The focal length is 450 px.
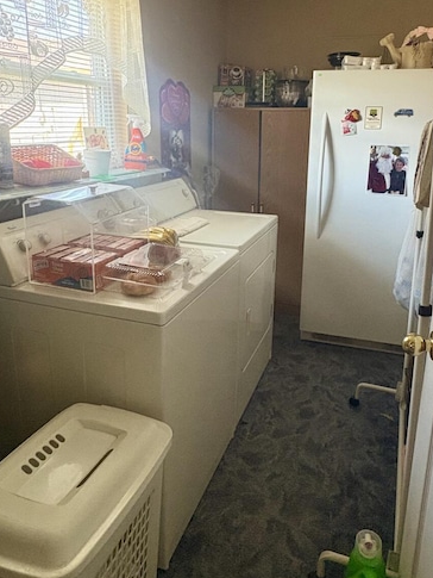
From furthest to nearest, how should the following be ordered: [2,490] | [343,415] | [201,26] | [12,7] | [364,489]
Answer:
[201,26]
[343,415]
[364,489]
[12,7]
[2,490]

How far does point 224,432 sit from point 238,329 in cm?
45

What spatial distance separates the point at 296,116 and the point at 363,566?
107 inches

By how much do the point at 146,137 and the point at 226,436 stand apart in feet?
5.53

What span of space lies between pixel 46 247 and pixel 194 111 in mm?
1953

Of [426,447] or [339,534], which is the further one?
[339,534]

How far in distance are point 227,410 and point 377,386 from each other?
0.92 m

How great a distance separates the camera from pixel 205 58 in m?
3.20

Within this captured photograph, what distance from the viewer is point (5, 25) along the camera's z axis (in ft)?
5.16

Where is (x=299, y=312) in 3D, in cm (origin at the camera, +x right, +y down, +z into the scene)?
(65, 17, 353)

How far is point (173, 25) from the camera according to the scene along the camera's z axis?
8.83 ft

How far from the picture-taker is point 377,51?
3157 millimetres

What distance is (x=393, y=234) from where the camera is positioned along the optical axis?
9.11 ft

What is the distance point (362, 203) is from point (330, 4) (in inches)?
64.6

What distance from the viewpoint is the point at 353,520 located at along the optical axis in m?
1.80

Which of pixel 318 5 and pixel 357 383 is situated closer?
pixel 357 383

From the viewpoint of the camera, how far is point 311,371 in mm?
2823

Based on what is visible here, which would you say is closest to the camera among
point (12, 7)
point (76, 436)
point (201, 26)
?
point (76, 436)

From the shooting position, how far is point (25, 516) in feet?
3.33

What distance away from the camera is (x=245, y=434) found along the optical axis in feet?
7.43

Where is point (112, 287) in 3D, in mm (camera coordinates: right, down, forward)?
(-335, -12, 1497)

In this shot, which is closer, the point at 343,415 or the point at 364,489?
the point at 364,489

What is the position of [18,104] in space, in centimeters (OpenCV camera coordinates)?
(-75, -70, 169)
